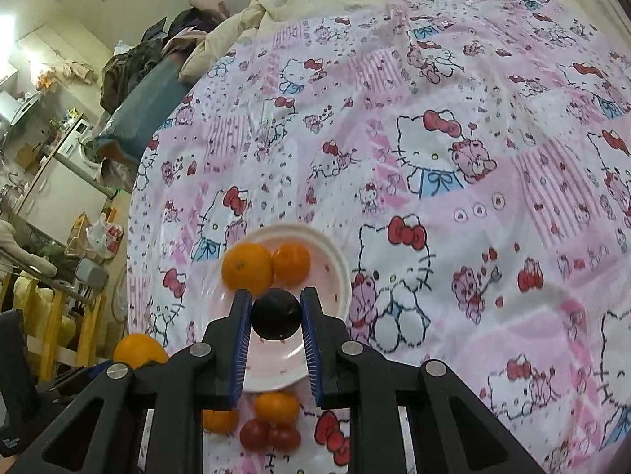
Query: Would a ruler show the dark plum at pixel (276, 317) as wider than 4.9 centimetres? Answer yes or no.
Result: No
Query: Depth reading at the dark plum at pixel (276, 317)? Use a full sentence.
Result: The dark plum at pixel (276, 317) is at a depth of 11.0 centimetres.
